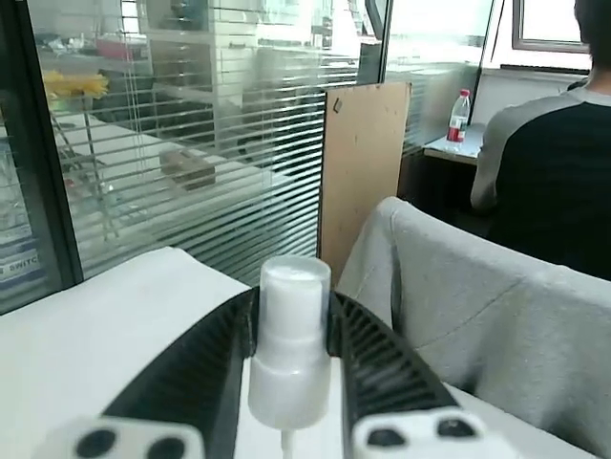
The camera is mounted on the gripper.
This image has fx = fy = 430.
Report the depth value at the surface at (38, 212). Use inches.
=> About 23.6 inches from the camera.
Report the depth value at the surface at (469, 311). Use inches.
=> About 18.7 inches from the camera.
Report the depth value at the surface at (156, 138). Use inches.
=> About 29.1 inches from the camera.
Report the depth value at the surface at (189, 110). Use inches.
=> About 30.4 inches from the camera.
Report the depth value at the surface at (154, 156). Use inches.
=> About 29.4 inches from the camera.
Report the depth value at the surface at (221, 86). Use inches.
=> About 31.8 inches from the camera.
